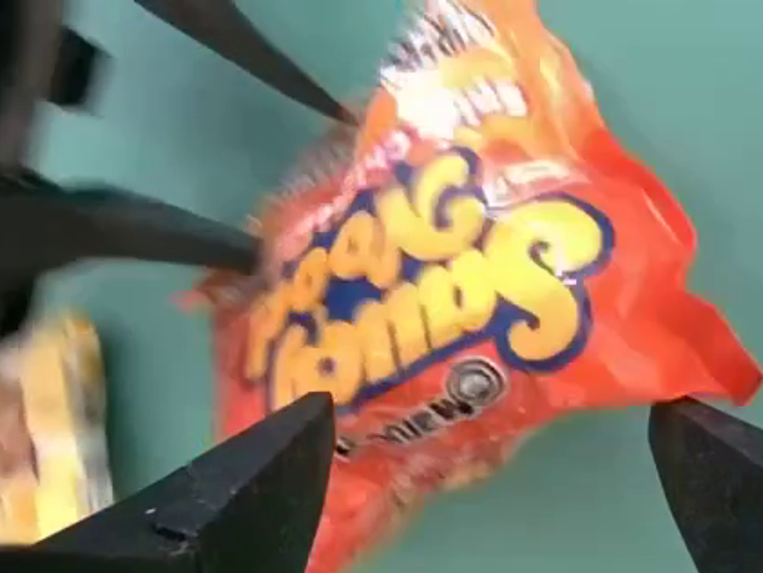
**Question:** Which way, up or down in the wrist camera picture, should the jaws move so they point straight at the yellow Maruchan packet near (x=15, y=481)?
**Answer:** Down.

**Question:** Does the yellow Maruchan packet near (x=15, y=481) lie left or right of the jaws?
**Answer:** Left.

**Question:** What is the remaining forward travel for the fingers to reach the yellow Maruchan packet near (x=15, y=481)? In inches, please.
**Answer:** Roughly 2.9 inches.

